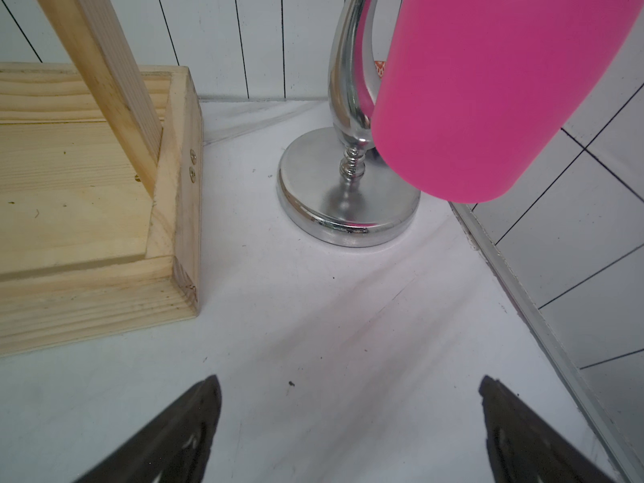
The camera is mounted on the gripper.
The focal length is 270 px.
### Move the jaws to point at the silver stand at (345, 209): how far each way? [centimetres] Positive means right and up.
(-0.5, +0.3)

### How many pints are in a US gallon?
There are 8 pints in a US gallon.

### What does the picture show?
A gripper's dark fingers reach over a white marbled surface with a pink cup-like object, a shiny metal stand and a pale wooden frame, next to white tiled walls.

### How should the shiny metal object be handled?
Gently, keeping its base flat

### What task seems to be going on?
Hanging or removing a cup

